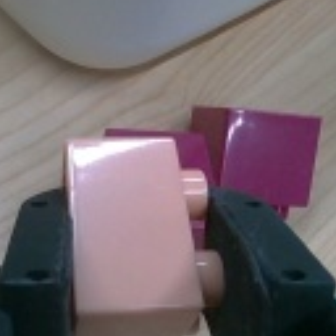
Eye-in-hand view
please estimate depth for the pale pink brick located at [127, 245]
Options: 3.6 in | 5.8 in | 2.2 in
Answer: 3.6 in
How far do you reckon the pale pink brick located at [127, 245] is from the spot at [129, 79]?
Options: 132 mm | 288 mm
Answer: 132 mm
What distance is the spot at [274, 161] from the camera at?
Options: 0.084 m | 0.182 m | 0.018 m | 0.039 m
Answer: 0.182 m
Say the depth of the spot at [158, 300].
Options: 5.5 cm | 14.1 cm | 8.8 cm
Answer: 8.8 cm
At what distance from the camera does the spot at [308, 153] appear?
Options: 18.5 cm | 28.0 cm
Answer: 18.5 cm
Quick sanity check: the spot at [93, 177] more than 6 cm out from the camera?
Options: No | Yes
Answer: Yes
